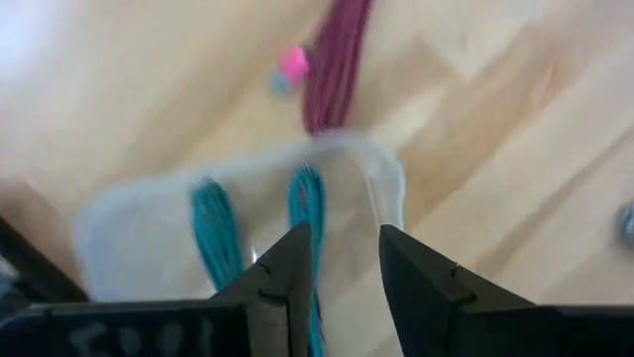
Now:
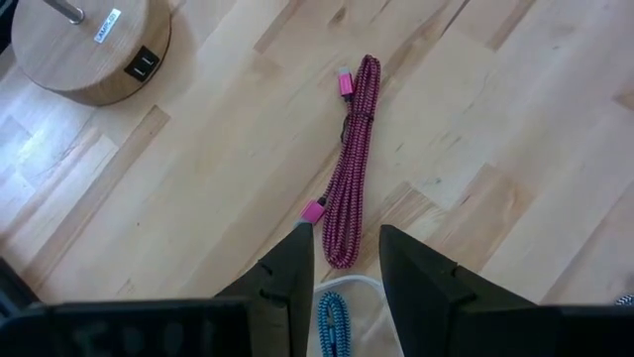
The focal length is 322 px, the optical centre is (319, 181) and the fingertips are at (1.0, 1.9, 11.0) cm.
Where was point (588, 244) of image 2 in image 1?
[622, 142]
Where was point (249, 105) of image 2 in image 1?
out of view
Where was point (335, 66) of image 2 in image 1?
out of view
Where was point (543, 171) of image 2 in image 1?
[601, 37]
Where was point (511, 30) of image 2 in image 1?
out of view
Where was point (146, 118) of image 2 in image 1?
out of view
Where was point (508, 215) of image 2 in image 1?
[542, 92]
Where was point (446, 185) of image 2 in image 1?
[471, 44]
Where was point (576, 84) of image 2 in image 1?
out of view
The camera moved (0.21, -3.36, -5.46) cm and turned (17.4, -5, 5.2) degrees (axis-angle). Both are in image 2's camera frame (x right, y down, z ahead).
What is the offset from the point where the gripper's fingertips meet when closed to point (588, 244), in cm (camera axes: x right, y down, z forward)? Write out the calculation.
Match in image 1: (622, 142)
Lens distortion: small
With the camera's turn undone = (622, 142) rotated by (-17.4, 5, -5.2) degrees = (678, 210)
Disparity in x = 678 - 588 = 90 px
Pixels from centre = 678 - 319 = 359 px
Depth = (focal length * move right - pixels from centre * move ahead) / disparity = (322 * 0.21 - 359 * (-5.46)) / 90 = (67.62 - (-1960.14)) / 90 = 2027.76 / 90 = 22.5 cm
Right of the camera ≈ 19.1 cm
Down from the camera ≈ 4.5 cm
Offset = (right, down, depth) - fingertips = (19.1, 4.5, 22.5) - (1.0, 1.9, 11.0) = (18.1, 2.6, 11.5) cm
Is that point where the fingertips would close? no
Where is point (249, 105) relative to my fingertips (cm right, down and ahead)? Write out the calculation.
Match in image 1: out of view, so can't triangulate
Depth ≈ 28.2 cm
Right of the camera = (x - centre x) * depth / focal length = (249 - 319) * 28.2 / 322 = -6.1 cm
Down from the camera = (y - centre y) * depth / focal length = (105 - 181) * 28.2 / 322 = -6.7 cm
Offset = (right, down, depth) - fingertips = (-6.1, -6.7, 28.2) - (1.0, 1.9, 11.0) = (-7.1, -8.6, 17.2) cm
Is that point where the fingertips would close? no
